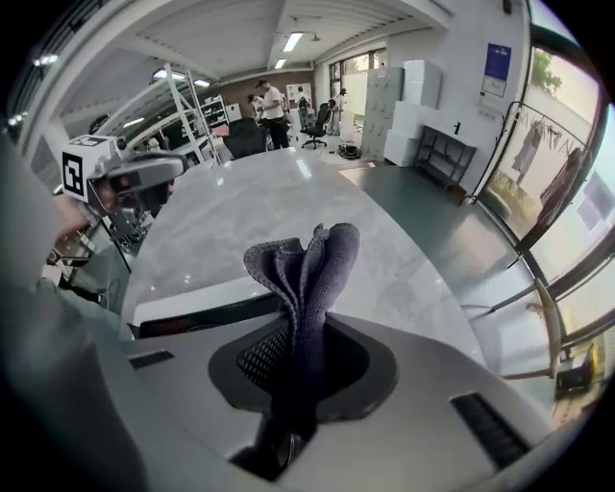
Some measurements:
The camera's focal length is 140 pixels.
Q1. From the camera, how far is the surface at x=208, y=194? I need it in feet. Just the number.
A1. 1.4

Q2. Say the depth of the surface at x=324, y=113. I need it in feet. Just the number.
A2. 8.7

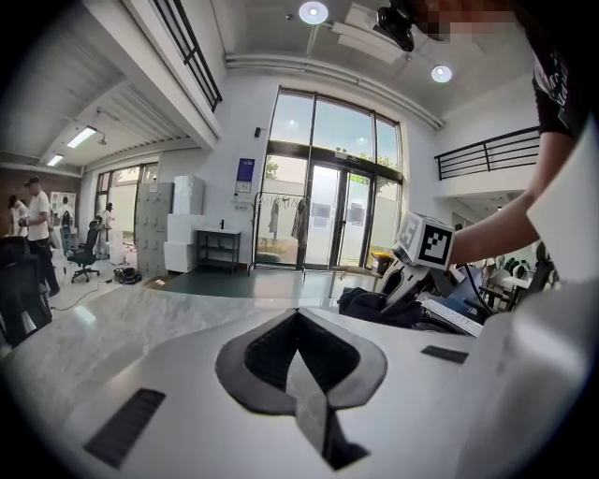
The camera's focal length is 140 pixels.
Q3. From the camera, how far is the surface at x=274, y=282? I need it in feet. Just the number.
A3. 7.4

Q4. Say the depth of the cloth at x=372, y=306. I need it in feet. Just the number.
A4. 0.7

